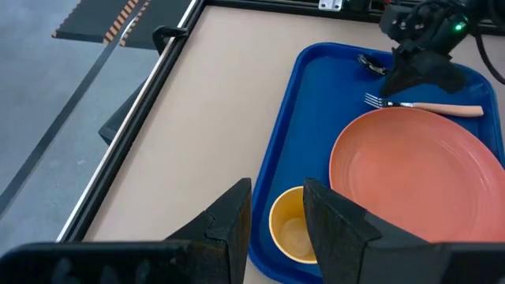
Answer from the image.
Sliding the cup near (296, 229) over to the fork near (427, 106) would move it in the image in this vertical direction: up.
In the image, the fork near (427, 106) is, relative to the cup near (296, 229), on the right.
